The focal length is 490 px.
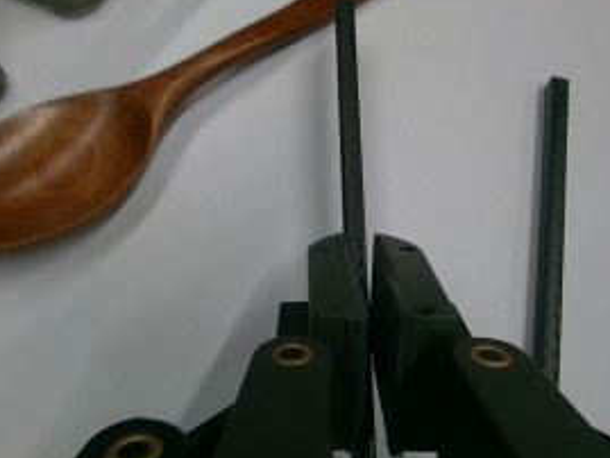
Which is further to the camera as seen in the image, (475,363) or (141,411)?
(141,411)

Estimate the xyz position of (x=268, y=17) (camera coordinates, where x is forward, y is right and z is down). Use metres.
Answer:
(0.169, -0.012, -0.072)

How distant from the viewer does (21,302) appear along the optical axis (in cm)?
12.3

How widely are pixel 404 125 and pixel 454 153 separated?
0.059ft

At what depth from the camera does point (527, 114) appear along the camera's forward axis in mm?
164

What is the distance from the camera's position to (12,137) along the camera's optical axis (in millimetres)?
128

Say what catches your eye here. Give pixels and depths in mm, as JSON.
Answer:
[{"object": "wooden spoon", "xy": [37, 166], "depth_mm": 128}]

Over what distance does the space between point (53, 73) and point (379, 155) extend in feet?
0.357

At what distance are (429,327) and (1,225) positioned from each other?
105 mm

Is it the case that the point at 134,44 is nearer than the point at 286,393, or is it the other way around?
the point at 286,393

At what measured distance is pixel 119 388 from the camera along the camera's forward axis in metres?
0.113

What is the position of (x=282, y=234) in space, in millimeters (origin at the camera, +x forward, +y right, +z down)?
(136, -6, 2)

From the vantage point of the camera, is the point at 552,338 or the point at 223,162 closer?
the point at 552,338

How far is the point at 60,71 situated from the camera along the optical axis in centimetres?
16.3

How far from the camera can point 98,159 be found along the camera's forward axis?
133 millimetres

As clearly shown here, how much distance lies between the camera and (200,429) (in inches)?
2.54

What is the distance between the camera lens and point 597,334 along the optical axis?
125 mm

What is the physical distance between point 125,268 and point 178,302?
0.057ft
